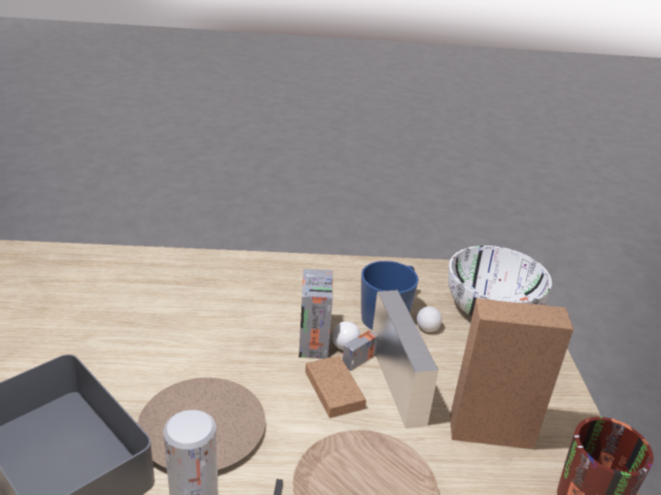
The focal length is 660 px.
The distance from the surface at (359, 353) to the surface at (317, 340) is 64 mm.
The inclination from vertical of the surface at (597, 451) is 2°.
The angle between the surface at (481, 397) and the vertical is 0°.
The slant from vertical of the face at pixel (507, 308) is 90°.
